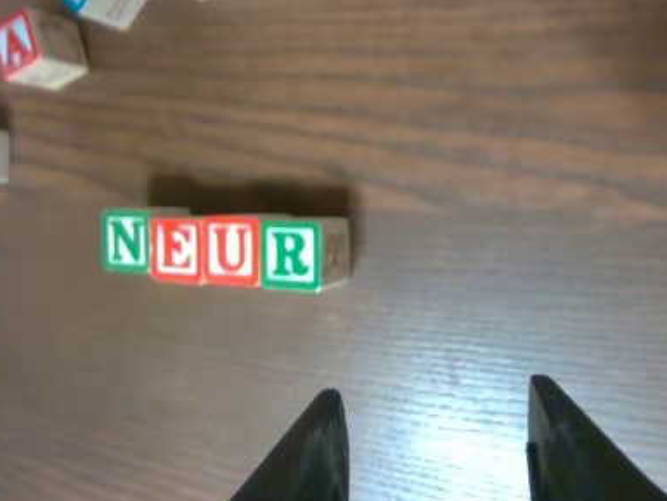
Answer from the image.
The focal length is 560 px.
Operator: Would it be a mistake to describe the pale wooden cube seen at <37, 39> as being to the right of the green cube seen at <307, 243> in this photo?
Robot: Yes.
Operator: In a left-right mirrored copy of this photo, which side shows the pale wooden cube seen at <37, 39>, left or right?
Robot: Right.
